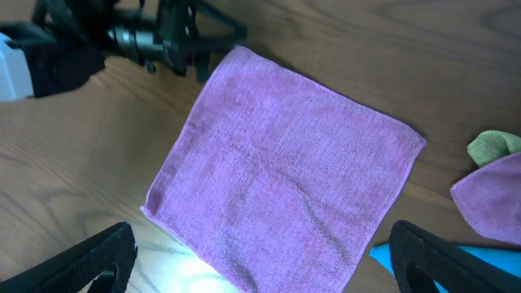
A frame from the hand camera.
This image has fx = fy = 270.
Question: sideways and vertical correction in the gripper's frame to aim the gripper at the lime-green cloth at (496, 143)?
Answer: right 271 millimeters and down 51 millimeters

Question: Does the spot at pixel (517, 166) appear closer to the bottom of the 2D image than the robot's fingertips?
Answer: no

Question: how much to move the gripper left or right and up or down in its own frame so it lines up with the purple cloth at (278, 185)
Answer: right 25 millimeters and down 128 millimeters

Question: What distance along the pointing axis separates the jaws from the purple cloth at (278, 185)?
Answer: 232 millimeters

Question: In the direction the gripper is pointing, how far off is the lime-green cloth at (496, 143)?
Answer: 202 millimeters

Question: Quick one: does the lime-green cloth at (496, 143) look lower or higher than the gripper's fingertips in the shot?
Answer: higher

